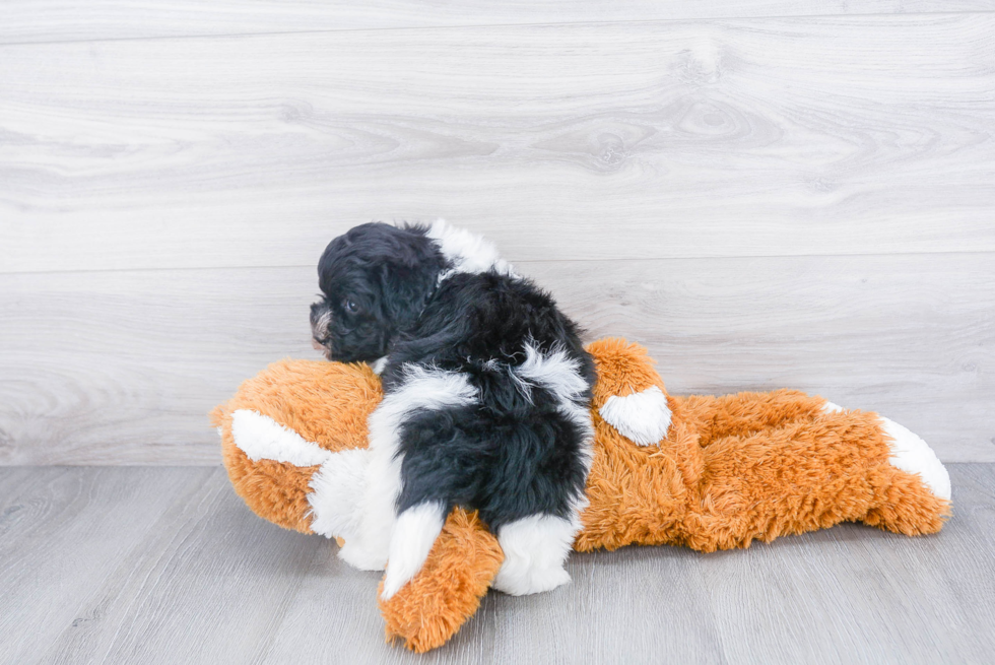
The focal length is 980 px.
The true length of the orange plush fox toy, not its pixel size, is fifty-two centimetres.
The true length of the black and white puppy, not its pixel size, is twenty-six centimetres.
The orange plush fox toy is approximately fifteen centimetres in width.
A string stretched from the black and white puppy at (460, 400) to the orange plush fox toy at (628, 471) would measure fifteen centimetres.
